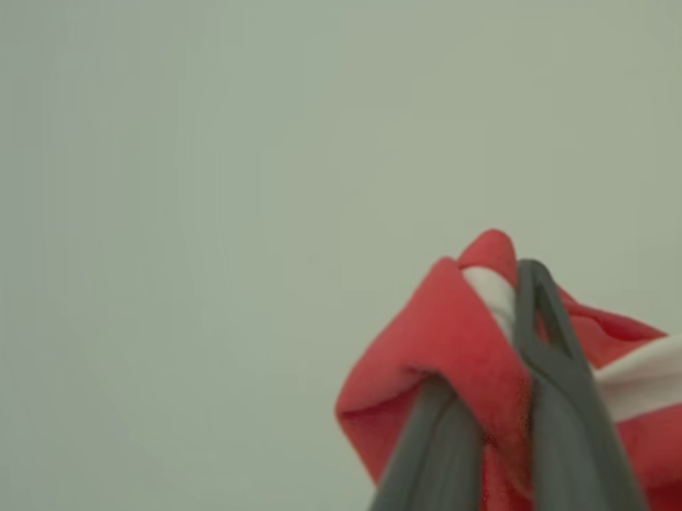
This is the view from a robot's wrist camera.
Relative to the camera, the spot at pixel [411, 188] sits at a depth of 34.6 cm.
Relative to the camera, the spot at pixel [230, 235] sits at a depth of 34.7 cm.
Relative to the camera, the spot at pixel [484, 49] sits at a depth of 33.8 cm.
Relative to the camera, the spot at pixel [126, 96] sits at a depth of 36.4 cm.
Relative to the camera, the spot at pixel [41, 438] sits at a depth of 35.5 cm.
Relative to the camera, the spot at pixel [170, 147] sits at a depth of 35.3 cm.
